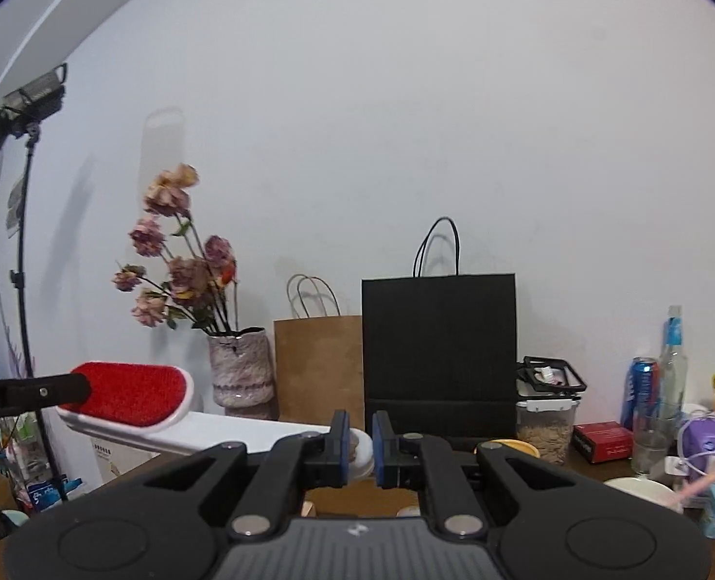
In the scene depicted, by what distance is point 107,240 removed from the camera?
0.977 meters

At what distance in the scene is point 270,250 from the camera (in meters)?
0.774

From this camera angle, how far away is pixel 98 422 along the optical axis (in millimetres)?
154

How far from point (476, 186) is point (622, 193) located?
300mm

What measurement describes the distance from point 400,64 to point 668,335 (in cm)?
76.8

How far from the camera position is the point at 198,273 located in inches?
23.69

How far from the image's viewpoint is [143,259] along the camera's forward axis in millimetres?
908

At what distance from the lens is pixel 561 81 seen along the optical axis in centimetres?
56.9

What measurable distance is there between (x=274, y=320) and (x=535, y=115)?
0.696 metres

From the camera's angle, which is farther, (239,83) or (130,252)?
(130,252)

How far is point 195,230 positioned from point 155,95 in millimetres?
569

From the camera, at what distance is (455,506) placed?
0.187 ft

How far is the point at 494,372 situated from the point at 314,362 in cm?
33.5

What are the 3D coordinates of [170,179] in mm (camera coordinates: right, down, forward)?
(-281, -175, 480)

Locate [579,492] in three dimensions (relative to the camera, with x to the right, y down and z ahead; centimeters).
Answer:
(4.5, 3.9, 5.4)

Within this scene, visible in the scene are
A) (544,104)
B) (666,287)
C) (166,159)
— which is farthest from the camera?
(166,159)

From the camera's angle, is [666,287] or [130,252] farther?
[130,252]

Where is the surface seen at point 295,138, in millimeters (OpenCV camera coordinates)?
(-137, -341, 752)

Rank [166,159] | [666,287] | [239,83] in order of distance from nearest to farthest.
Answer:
[666,287]
[239,83]
[166,159]

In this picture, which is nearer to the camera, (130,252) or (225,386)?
(225,386)

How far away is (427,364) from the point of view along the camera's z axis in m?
0.562

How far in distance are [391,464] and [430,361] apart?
0.488 meters

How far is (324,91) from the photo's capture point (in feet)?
2.394
